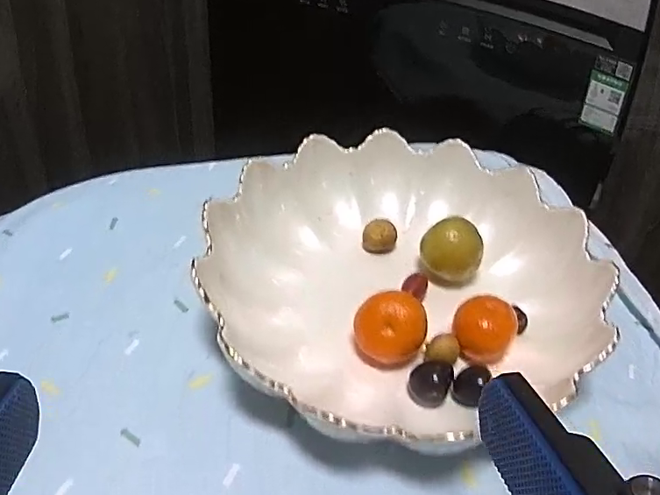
Question: Imagine sliding the green fruit near (x=451, y=246) to where the dropped mandarin near (x=388, y=325) is: how far left/right, up/down and forward/back does it go, by the camera's axes?
Answer: Left: 0.059 m, down: 0.046 m, back: 0.049 m.

Question: Would the robot find the dropped mandarin narrow enough for its fingers, which open to 0.1 m? Yes or no?
Answer: Yes.

